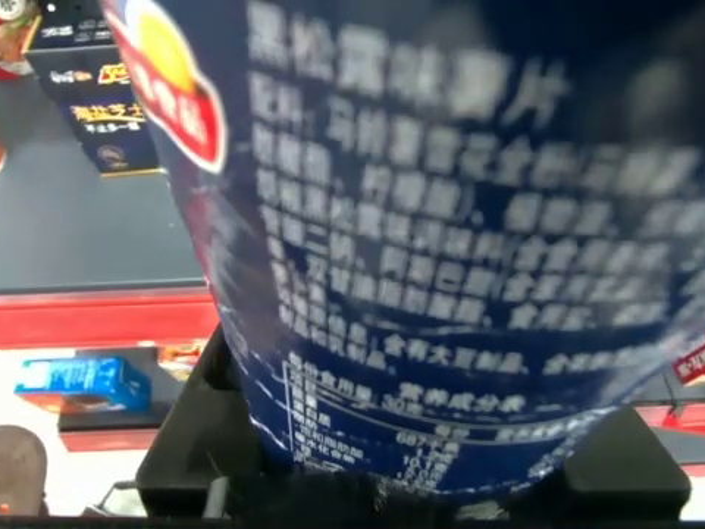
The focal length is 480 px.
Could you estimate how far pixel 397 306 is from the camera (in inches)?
1.73

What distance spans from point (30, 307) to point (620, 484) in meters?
0.337

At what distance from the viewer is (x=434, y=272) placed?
1.60 inches

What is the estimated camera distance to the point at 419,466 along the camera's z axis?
6.3 centimetres

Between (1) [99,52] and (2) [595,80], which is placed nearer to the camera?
(2) [595,80]

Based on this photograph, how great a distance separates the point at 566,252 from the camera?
38mm

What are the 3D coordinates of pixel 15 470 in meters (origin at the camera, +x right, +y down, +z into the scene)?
(-0.216, 0.132, 0.303)

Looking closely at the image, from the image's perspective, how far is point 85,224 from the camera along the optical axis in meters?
0.328

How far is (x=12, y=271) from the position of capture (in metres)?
0.309

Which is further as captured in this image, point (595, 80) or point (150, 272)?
point (150, 272)

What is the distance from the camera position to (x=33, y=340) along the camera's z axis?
1.032ft

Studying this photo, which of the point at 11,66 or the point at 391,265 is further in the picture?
the point at 11,66

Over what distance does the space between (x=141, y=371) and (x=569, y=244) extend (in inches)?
28.37

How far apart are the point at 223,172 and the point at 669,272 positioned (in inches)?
1.50

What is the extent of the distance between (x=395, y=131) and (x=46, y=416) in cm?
78.2

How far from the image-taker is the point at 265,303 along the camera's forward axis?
0.051 m

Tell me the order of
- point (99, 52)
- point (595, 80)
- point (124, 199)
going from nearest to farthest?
point (595, 80) → point (99, 52) → point (124, 199)

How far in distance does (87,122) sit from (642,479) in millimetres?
333

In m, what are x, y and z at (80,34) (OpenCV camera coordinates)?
(-0.151, -0.128, 0.266)

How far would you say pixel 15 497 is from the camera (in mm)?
298

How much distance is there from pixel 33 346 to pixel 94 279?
0.068 meters

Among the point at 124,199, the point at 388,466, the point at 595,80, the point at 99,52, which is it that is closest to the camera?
the point at 595,80

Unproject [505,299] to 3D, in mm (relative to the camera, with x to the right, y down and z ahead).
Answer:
(13, 3, 41)
